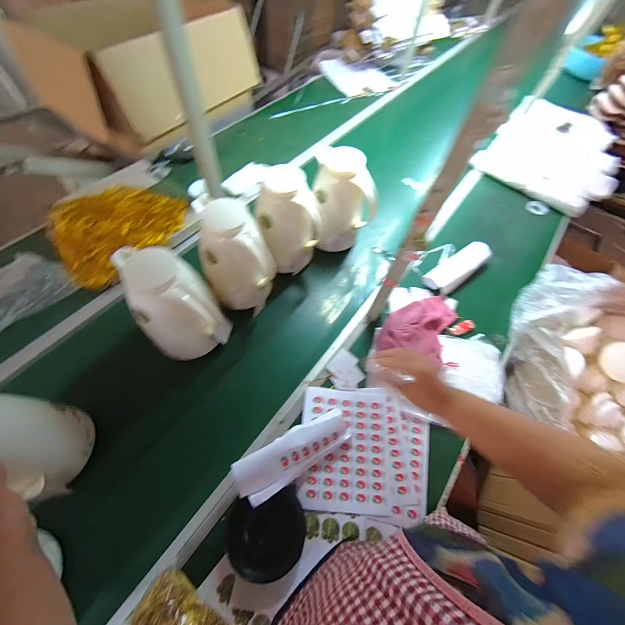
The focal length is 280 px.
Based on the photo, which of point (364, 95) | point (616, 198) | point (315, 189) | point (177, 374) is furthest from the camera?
point (616, 198)

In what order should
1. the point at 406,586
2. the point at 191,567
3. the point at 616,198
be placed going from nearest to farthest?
the point at 406,586 → the point at 191,567 → the point at 616,198

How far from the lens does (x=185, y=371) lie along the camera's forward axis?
63.9cm

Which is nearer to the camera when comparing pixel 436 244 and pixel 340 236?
pixel 340 236

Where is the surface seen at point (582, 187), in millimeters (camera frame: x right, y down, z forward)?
(971, -448, 1016)

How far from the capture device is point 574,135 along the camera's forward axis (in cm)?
119.6

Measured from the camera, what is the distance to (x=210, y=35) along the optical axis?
1.017 m

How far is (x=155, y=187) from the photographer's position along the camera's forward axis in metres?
0.864

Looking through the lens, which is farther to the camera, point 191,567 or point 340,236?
point 340,236

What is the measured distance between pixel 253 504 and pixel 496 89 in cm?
68.4

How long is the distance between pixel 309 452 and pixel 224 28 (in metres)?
1.416

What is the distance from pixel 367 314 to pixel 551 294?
46.5 centimetres

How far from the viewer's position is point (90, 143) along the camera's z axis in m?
1.098

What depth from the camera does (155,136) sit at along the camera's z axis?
978 millimetres

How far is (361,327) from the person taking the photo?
0.724 m

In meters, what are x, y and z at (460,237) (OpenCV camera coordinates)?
(0.495, -0.251, 0.948)

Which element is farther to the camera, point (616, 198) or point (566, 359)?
point (616, 198)

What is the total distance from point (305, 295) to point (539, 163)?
110.5cm

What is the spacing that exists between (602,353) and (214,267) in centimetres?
92.2

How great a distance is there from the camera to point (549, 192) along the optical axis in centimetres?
104.7

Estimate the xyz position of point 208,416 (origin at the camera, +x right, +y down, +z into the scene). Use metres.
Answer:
(-0.232, 0.233, 0.630)

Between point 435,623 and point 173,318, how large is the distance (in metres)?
0.525

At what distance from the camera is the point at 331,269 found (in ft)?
2.803
